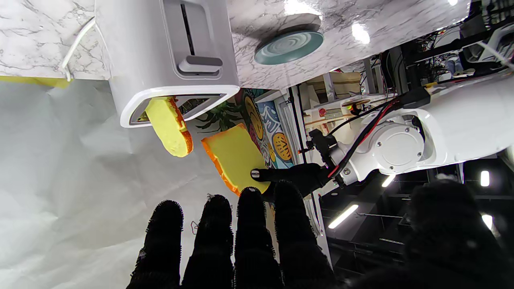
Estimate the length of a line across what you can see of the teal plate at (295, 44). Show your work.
Actual span: about 17.9 cm
Opposite edges: (254, 57), (323, 37)
Apparent span = sqrt((323 - 254)^2 + (57 - 37)^2) = 72 px
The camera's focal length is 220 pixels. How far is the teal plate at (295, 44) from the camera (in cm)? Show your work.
Depth = focal length * actual span / apparent span = 220 * 17.9 / 72 = 54.7 cm
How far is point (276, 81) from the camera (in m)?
0.955
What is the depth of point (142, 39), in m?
0.214
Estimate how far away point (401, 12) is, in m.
0.535
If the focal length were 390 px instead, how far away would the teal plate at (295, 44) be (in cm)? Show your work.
Depth = focal length * actual span / apparent span = 390 * 17.9 / 72 = 97.0 cm
